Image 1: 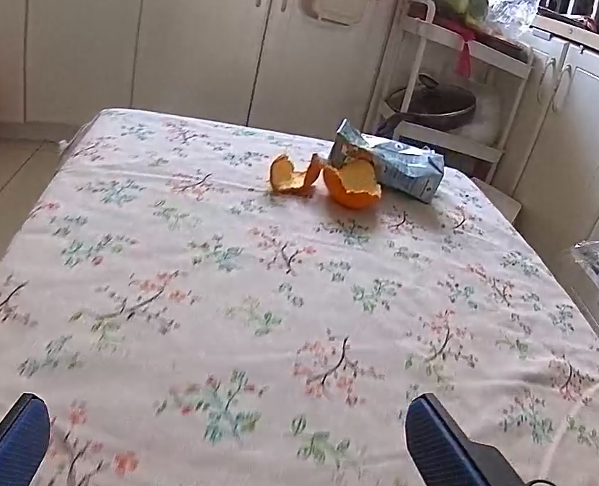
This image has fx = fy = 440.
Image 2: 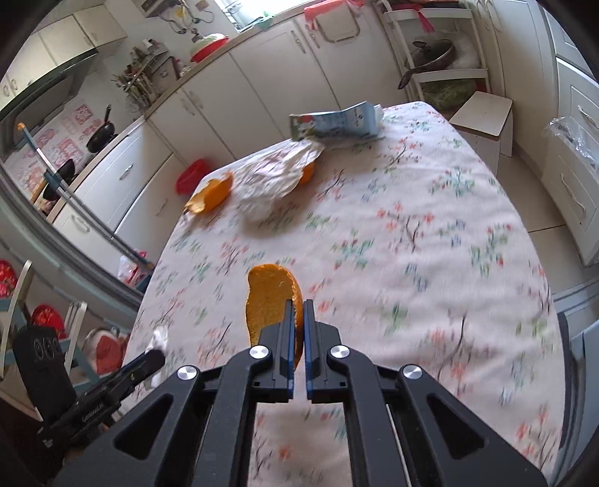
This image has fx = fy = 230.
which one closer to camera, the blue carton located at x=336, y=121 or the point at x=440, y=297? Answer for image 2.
the point at x=440, y=297

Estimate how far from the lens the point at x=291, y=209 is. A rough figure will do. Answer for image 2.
278 mm

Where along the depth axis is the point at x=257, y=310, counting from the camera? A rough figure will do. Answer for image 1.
274 mm

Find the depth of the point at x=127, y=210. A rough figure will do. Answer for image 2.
1000 mm

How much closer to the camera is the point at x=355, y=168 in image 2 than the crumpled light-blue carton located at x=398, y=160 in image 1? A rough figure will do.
212 mm

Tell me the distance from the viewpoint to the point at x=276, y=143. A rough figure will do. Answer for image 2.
1266 mm

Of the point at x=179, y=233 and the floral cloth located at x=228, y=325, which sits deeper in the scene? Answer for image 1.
the point at x=179, y=233

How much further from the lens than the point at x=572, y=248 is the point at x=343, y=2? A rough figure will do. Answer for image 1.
226 mm

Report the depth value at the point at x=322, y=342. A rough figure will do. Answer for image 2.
89 mm

